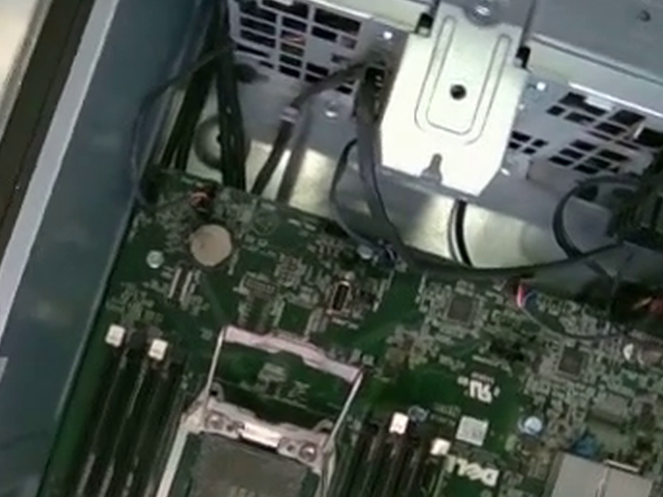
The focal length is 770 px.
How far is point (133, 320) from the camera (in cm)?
36.5
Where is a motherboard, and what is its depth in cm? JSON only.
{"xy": [278, 378], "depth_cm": 36.4}
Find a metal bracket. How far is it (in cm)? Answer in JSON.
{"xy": [457, 85], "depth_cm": 29.0}
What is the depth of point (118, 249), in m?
0.367
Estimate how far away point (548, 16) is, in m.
0.290
